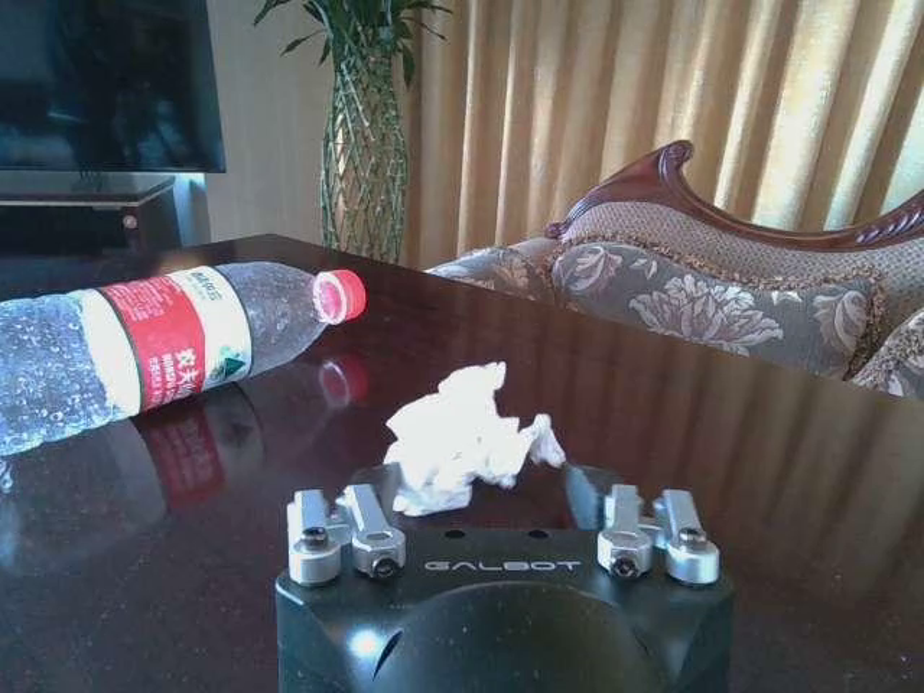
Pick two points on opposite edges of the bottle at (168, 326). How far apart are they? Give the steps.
True span ~ 5.9 cm
Opposite edges: (153, 278), (189, 394)
Span in the image = sqrt((189 - 153)**2 + (394 - 278)**2) = 121 px
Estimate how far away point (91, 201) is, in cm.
192.1
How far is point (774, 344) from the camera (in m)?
1.171
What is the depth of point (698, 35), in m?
1.813
